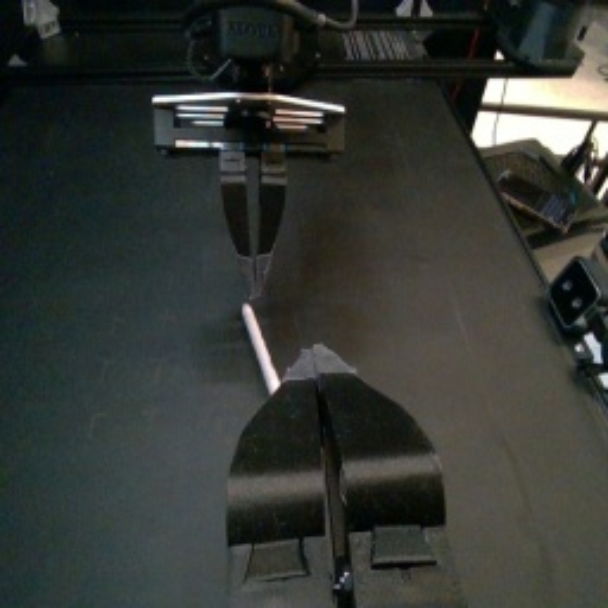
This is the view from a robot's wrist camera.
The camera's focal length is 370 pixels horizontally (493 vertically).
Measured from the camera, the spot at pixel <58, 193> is 46.8 centimeters away.
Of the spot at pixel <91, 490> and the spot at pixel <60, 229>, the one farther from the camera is the spot at pixel <60, 229>.
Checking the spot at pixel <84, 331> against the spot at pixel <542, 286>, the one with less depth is the spot at pixel <84, 331>.
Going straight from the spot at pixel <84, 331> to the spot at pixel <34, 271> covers 9.7 centimeters.
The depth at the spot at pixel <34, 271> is 40.3 centimeters.
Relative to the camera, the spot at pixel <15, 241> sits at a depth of 42.4 centimeters.
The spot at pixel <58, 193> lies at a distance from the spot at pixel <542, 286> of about 59.5 centimeters.
